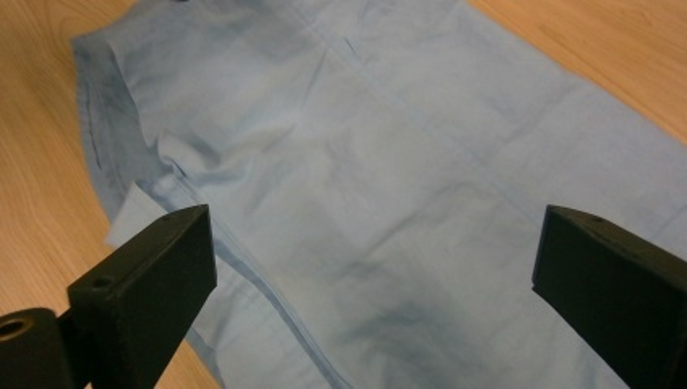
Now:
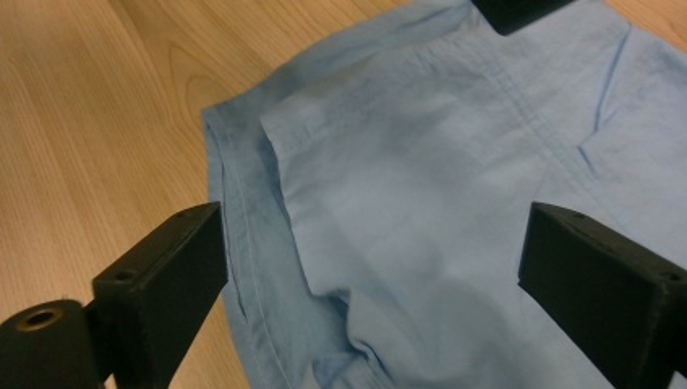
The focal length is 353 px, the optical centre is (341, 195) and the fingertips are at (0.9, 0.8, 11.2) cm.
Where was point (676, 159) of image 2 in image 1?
[417, 43]
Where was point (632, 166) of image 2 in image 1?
[385, 49]
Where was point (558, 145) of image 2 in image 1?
[330, 38]
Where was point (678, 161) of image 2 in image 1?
[418, 44]
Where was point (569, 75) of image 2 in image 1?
out of view
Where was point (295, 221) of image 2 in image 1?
[139, 105]
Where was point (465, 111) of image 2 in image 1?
[262, 19]
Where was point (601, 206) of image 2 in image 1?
[360, 76]
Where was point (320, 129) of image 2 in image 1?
[147, 34]
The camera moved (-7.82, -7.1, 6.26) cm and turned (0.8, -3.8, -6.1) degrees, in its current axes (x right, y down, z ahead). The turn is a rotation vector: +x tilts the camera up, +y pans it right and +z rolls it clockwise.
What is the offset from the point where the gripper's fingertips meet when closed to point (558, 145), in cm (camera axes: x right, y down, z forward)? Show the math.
Match in image 1: (330, 38)
Lens distortion: small
Without the rotation = (330, 38) rotated by (-0.8, 3.8, 6.1) degrees = (370, 45)
Parallax in x = 370 - 558 = -188 px
Pixels from centre = 370 - 341 = 29 px
Depth = (focal length × move right - pixels from centre × move ahead) / parallax = (353 × (-7.82) - 29 × 6.26) / (-188) = (-2760.46 - 181.54) / (-188) = -2942 / (-188) = 15.6 cm
Right of the camera = (x - centre x) × depth / focal length = (558 - 341) × 15.6 / 353 = 9.6 cm
Down from the camera = (y - centre y) × depth / focal length = (145 - 195) × 15.6 / 353 = -2.2 cm
From the fingertips = (right, down, depth) - fingertips = (9.6, -2.2, 15.6) - (0.9, 0.8, 11.2) = (8.7, -3.0, 4.4) cm
Between the fingers? no
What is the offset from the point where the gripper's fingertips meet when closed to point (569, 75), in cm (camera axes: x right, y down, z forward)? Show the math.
Match in image 1: out of view, so can't triangulate
Depth ≈ 16.0 cm
Right of the camera = (x - centre x) × depth / focal length = (569 - 341) × 16.0 / 353 = 10.3 cm
Down from the camera = (y - centre y) × depth / focal length = (75 - 195) × 16.0 / 353 = -5.4 cm
From the fingertips = (right, down, depth) - fingertips = (10.3, -5.4, 16.0) - (0.9, 0.8, 11.2) = (9.4, -6.2, 4.8) cm
Between the fingers? no
